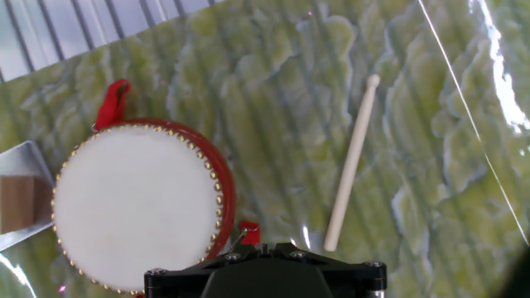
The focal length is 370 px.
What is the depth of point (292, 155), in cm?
47.5
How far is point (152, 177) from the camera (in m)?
0.359
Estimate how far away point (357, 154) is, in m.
0.464
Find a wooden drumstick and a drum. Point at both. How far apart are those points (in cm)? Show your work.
Wooden drumstick: at (365, 111), depth: about 46.5 cm
Drum: at (144, 202), depth: about 35.9 cm
Gap in the image plane: about 25.9 cm
Depth gap = 46.5 - 35.9 = 10.6 cm
Total distance = sqrt(gap in the image plane^2 + depth gap^2) = sqrt(25.9^2 + 10.6^2) = 28.0 cm
